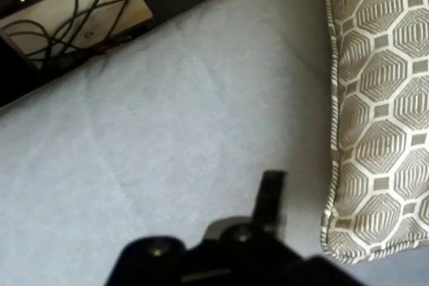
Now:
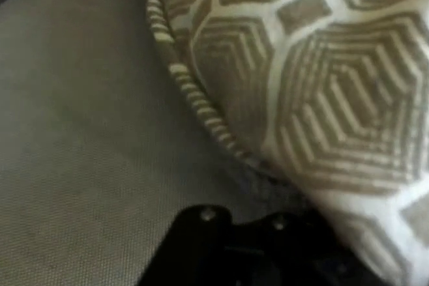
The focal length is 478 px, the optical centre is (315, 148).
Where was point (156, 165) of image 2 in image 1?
[314, 75]
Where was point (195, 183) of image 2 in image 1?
[328, 87]
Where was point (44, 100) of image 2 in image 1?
[273, 32]
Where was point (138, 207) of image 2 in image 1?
[302, 91]
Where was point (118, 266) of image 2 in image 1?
[289, 112]
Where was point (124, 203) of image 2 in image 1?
[297, 88]
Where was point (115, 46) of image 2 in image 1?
[309, 12]
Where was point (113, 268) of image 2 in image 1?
[287, 113]
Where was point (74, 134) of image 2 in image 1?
[283, 52]
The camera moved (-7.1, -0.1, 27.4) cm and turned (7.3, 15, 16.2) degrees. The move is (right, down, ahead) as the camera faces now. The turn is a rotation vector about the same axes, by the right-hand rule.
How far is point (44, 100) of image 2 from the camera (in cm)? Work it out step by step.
Match in image 1: (273, 32)
Lens distortion: small
Without the rotation = (273, 32) rotated by (-7.3, -15, -16.2) degrees = (120, 124)
Parallax in x = 120 − 44 = 76 px
Pixels from centre = 120 − 315 = -195 px
Depth = (focal length × move right − pixels from centre × move ahead) ÷ parallax = (478 × (-7.1) − (-195) × 27.4) ÷ 76 = (-3393.8 − (-5343)) ÷ 76 = 1949.2 ÷ 76 = 25.6 cm
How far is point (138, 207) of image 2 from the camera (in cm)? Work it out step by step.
Match in image 1: (302, 91)
Lens distortion: small
Without the rotation = (302, 91) rotated by (-7.3, -15, -16.2) degrees = (167, 175)
Parallax in y = 175 − 207 = -32 px
Pixels from centre = 175 − 148 = 27 px
Depth = (focal length × move down − pixels from centre × move ahead) ÷ parallax = (478 × (-0.1) − 27 × 27.4) ÷ (-32) = (-47.8 − 739.8) ÷ (-32) = -787.6 ÷ (-32) = 24.6 cm
